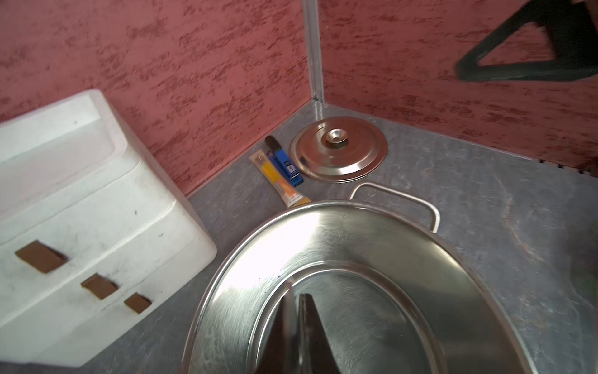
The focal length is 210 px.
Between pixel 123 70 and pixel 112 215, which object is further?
pixel 123 70

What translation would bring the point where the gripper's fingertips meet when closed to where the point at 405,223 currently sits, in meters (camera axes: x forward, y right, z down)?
(0.131, 0.117, -0.012)

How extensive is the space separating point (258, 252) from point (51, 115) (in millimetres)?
370

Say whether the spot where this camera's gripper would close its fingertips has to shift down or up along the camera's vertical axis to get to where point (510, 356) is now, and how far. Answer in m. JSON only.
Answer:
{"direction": "down", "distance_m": 0.067}

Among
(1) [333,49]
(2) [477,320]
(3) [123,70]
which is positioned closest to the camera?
(2) [477,320]

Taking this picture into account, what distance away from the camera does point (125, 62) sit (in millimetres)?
388

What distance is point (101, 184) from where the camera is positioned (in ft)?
0.801

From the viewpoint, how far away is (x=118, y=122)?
0.287 metres

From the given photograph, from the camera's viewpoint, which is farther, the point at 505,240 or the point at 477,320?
the point at 505,240

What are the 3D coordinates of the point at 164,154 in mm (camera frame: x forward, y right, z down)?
(498, -314, -70)

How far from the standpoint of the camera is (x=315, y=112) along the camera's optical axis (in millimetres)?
722

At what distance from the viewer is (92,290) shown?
11.03 inches

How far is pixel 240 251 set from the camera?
0.239 meters

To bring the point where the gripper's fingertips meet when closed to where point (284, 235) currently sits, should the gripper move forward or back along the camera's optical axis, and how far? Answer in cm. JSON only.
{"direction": "forward", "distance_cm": 18.1}

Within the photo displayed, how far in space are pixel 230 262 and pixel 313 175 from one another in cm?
32.7

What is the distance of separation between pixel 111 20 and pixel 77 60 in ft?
0.274

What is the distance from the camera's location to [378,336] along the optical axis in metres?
0.299

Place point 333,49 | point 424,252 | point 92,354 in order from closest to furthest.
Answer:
1. point 424,252
2. point 92,354
3. point 333,49

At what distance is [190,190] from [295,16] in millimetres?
569

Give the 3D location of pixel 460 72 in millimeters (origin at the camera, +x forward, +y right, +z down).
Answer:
(166, 129, -84)

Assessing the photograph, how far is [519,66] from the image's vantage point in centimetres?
15.2

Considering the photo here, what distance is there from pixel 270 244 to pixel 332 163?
308 millimetres

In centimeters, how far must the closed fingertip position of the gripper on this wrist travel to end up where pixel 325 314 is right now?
27.5

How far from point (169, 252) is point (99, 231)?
0.102 m

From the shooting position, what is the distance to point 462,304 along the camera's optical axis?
19.7 cm

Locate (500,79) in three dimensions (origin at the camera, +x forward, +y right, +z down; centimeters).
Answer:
(15.8, 15.4, -7.5)

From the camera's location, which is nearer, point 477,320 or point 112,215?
point 477,320
